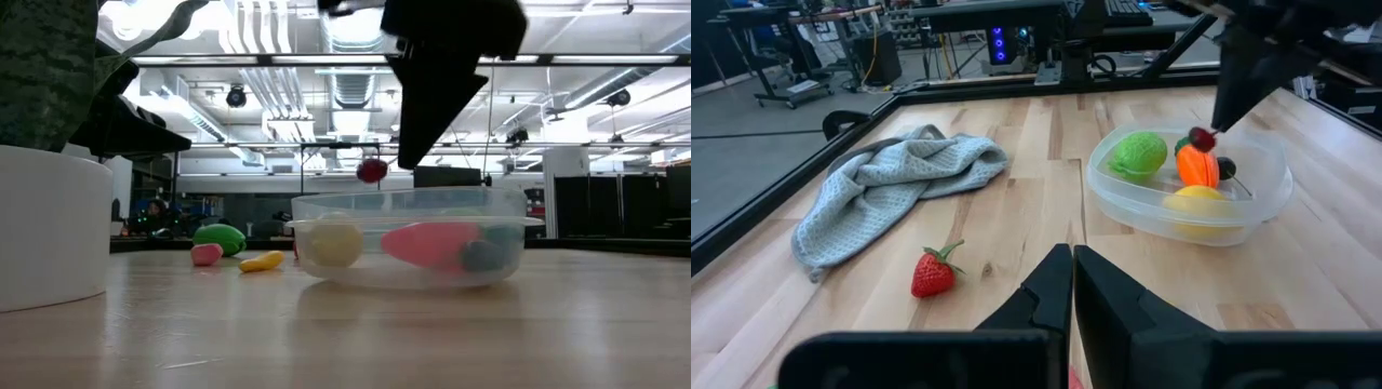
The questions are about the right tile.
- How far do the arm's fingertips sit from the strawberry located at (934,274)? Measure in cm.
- about 19.1 cm
